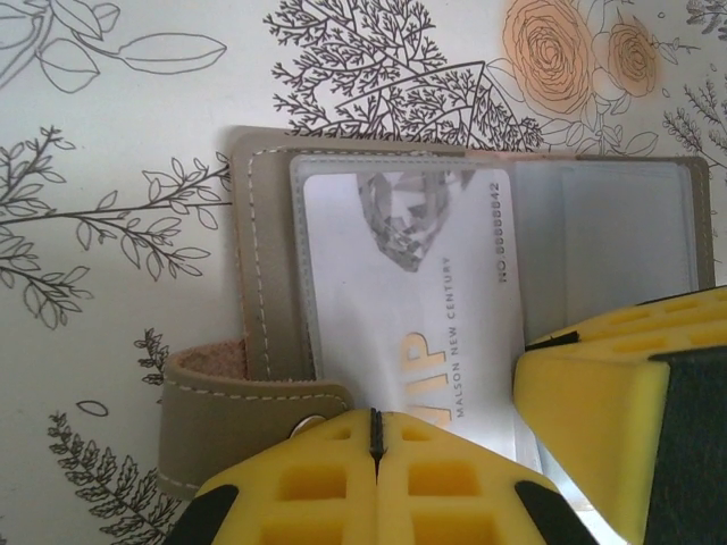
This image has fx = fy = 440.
Question: Report the point-to-point distance between pixel <81, 342> and pixel <675, 47>. Give it in millimeters.
Answer: 215 mm

Question: How far does pixel <416, 457> sit from the card holder located at <264, 273> (millimeters)?
Answer: 47 mm

Question: What's the spatial distance between the pale credit card located at <432, 284> and pixel <216, 487> (millimeters)?
Answer: 62 mm

Question: Tell me the distance between the camera and the pale credit card located at <432, 284>. Give it in millimeters.
Answer: 105 mm

Question: What distance separates pixel <416, 457> from the camera (millimeters)?
Answer: 71 mm

Question: Could you check which is nearer to the camera, pixel <81, 342> or pixel <696, 84>?
Answer: Pixel <81, 342>

Question: Estimate the true distance between pixel <696, 84> and pixel <124, 311>. Give it in millimeters.
Answer: 213 mm

Question: Give the depth of pixel <618, 407> relative to the camera. Give it in millimeters.
Answer: 78 mm

